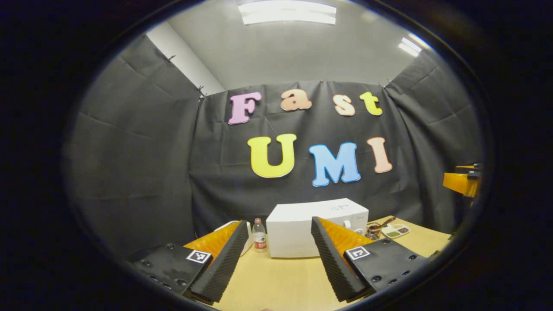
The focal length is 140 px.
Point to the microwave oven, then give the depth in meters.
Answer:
[302,231], 0.486 meters

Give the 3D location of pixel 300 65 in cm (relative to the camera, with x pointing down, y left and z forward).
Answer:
(-191.3, -43.6, 197.6)

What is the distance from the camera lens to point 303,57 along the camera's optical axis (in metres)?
1.766

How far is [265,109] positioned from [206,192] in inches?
35.67

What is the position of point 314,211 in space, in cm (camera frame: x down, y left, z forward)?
(28.6, -17.6, 58.3)

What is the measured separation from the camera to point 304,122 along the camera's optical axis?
103.7cm

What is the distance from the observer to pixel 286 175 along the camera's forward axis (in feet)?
3.049

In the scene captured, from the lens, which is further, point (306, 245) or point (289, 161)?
point (289, 161)

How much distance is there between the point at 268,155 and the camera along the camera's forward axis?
974 millimetres

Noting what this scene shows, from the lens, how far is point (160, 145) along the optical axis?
0.679m

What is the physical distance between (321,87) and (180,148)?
1385 millimetres

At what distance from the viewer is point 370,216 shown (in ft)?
2.491

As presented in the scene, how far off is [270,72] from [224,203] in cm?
266.3

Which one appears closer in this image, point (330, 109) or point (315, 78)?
point (330, 109)

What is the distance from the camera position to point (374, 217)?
2.459 ft

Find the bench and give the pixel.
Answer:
[276, 280]

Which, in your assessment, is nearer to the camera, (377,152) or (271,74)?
(377,152)

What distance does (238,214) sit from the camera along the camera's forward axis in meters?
0.865

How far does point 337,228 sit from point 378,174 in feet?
3.441
